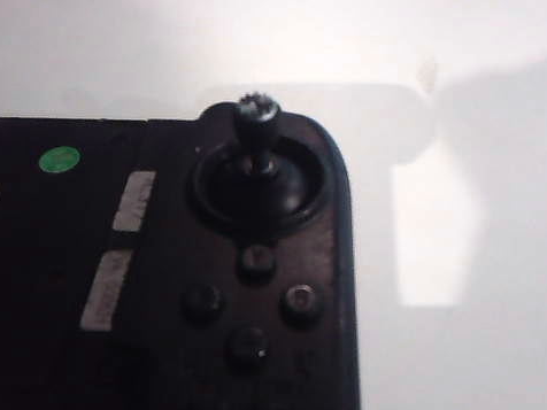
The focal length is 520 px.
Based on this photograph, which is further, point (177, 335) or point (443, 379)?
point (443, 379)

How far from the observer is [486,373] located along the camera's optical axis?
12.9 centimetres

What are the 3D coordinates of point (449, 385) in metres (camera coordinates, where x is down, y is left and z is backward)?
(0.045, -0.044, -0.128)

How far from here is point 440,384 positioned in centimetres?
12.8

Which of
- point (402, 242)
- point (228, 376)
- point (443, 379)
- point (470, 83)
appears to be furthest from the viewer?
point (470, 83)

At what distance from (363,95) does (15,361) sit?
13.6cm

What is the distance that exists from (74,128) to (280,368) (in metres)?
0.09

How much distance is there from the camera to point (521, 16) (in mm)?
208

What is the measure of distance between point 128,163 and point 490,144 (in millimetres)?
115

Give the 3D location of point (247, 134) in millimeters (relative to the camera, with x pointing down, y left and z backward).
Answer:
(-13, 5, -96)

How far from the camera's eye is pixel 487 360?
0.431 feet

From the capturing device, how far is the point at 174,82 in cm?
19.0

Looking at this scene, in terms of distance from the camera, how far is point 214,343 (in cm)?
8.4

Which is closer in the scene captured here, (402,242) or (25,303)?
(25,303)

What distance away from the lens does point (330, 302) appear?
0.09 m

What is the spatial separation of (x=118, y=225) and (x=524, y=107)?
0.14 m

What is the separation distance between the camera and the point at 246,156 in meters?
0.10

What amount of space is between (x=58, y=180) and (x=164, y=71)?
7.8 cm

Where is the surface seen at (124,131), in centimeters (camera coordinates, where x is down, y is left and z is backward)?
(-1.9, 3.9, -14.1)

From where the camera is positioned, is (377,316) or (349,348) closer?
(349,348)

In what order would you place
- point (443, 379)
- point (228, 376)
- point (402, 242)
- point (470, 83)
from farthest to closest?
point (470, 83), point (402, 242), point (443, 379), point (228, 376)

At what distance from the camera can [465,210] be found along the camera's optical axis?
0.16 meters

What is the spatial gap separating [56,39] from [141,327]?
15.5 centimetres
